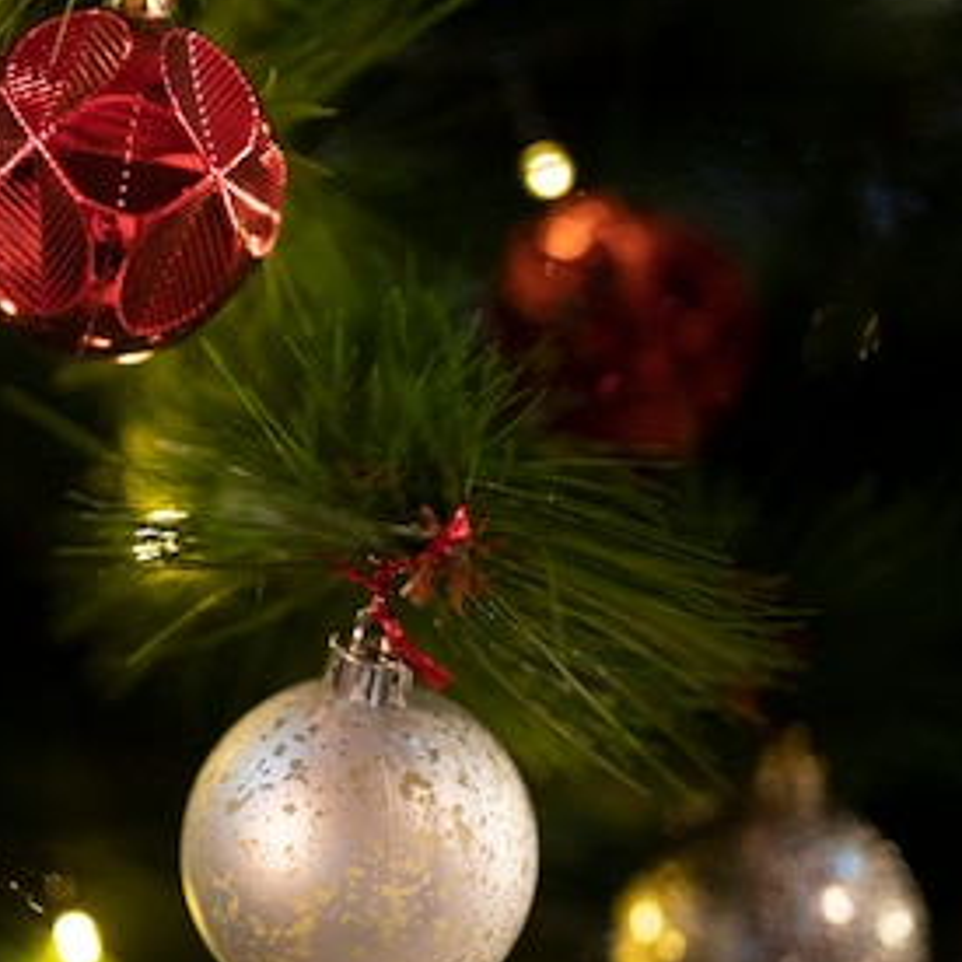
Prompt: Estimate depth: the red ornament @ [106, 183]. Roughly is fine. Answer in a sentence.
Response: The depth at the red ornament @ [106, 183] is 57 centimetres.

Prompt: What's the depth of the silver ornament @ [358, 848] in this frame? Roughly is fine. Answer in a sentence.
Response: The distance from the camera to the silver ornament @ [358, 848] is 59 centimetres.

